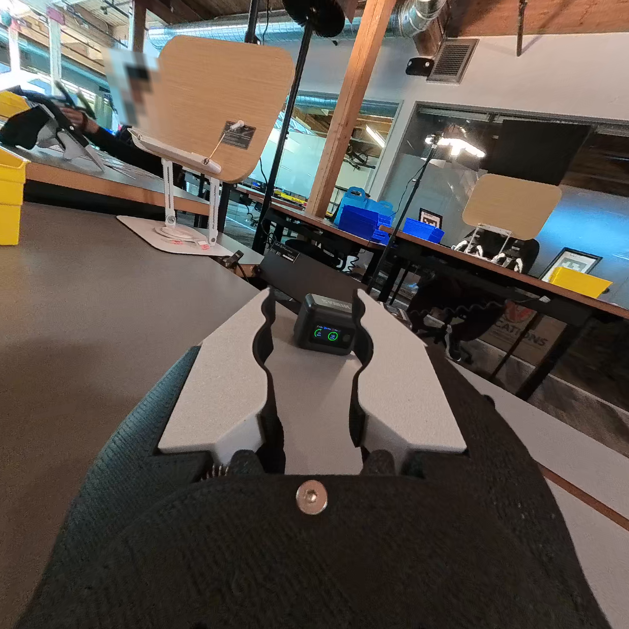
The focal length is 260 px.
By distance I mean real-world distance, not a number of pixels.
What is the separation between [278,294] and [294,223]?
1.649 metres

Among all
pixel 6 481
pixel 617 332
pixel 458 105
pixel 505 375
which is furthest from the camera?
pixel 458 105

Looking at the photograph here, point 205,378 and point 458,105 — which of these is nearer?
point 205,378

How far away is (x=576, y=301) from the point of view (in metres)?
1.162

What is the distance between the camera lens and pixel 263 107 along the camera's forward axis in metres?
0.451

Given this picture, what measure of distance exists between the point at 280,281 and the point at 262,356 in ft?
1.553

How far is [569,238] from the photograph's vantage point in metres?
2.770

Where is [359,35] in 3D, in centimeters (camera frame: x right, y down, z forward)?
(40.7, -250.1, 236.9)

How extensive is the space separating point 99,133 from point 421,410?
1.984 metres

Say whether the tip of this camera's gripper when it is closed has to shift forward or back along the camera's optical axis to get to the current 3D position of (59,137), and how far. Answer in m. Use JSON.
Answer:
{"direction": "forward", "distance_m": 0.431}

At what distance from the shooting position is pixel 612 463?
0.321 meters

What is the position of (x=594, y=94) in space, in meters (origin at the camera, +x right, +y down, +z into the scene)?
(2.638, -2.076, 2.490)

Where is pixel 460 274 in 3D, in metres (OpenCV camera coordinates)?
(0.768, -0.212, 1.391)

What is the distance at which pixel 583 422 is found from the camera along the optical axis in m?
2.117

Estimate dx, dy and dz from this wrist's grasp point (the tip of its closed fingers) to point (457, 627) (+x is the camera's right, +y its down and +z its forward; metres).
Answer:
(0.020, 0.057, -0.117)

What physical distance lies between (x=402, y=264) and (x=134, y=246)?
1762 millimetres

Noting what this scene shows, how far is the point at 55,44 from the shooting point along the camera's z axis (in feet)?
14.820

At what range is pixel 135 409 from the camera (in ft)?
0.233

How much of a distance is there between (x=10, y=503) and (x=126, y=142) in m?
2.038

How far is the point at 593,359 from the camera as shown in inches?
112.24

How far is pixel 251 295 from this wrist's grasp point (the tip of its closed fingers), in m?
0.295

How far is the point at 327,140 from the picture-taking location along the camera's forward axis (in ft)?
8.830

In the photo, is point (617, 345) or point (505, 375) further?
point (617, 345)

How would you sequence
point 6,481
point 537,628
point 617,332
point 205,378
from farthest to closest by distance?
point 617,332 > point 6,481 > point 205,378 > point 537,628

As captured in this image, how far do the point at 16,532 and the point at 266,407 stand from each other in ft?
0.448

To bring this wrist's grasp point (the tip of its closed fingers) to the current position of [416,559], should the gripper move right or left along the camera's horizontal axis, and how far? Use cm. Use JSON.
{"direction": "right", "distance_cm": 1.7}

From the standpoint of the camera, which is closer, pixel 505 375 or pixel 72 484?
pixel 72 484
